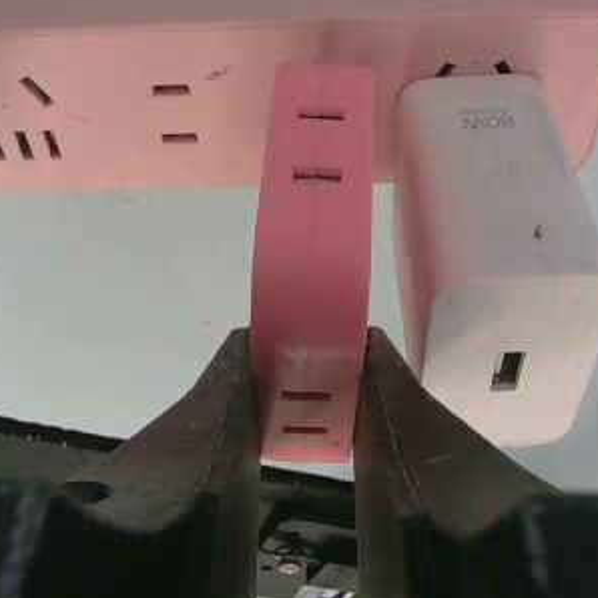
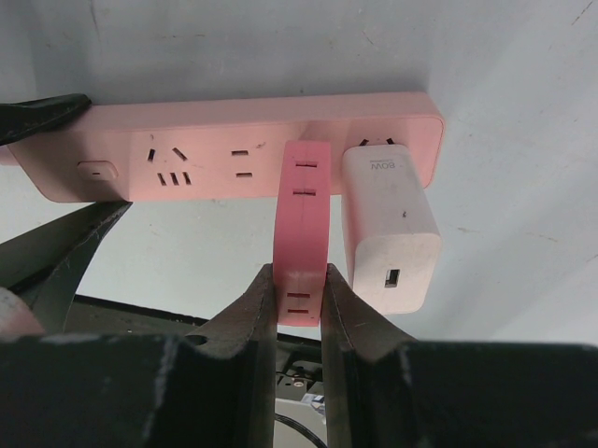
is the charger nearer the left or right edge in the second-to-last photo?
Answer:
right
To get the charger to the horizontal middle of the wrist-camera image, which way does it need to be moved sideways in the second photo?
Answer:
left
